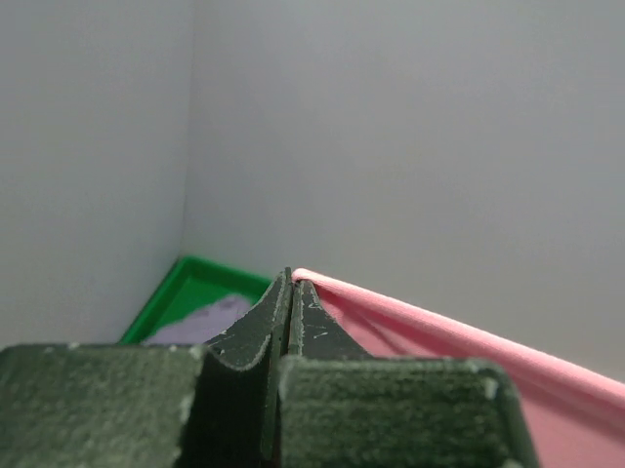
The camera sees point <239, 195> at a depth of 778 mm.
From the viewpoint of this photo, point <89, 381> is 32 mm away.
Point <100, 94> and point <277, 268> are 517 mm apart.
The picture puts point <100, 94> at a depth of 425 mm.
Point <30, 100> appears at a camera distance of 333 mm.
The 3D distance between point <239, 195> and point <607, 196> comes to 675 mm.
The picture puts point <607, 196> at a depth of 661 mm.
